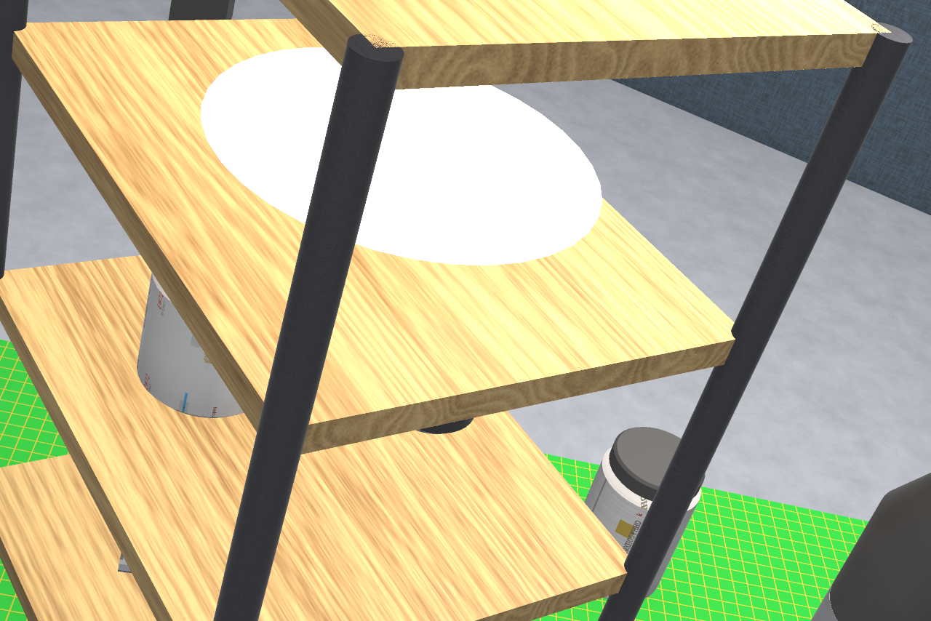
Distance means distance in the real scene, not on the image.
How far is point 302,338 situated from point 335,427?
6.9 centimetres

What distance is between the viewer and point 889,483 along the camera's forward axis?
2.43 meters

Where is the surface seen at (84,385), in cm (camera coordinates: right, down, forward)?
(-22.8, 4.5, 83.9)

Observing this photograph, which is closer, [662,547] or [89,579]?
[662,547]

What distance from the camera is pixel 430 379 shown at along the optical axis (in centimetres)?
63.6

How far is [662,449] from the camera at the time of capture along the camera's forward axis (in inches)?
41.61

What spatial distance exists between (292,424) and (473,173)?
26.8 cm

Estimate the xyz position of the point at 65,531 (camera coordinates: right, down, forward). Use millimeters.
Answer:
(-279, 154, 979)

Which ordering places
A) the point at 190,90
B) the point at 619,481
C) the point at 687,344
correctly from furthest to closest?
the point at 619,481
the point at 190,90
the point at 687,344

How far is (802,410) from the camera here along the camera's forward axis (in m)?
2.54

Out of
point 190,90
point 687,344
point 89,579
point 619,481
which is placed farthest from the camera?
point 619,481

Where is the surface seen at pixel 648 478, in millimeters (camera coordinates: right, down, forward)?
(134, 123, 1025)

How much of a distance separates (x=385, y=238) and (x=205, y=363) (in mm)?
167

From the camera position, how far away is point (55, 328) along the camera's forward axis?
34.43 inches

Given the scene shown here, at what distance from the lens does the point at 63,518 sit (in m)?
0.99

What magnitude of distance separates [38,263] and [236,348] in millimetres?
1796

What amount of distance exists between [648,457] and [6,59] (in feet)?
1.74

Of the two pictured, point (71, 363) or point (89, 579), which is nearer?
point (71, 363)

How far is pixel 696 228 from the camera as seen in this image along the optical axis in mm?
2997

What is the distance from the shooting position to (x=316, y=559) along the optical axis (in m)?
0.77

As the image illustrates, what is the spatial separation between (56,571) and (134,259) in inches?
8.55

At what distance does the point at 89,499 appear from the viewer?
1.01m
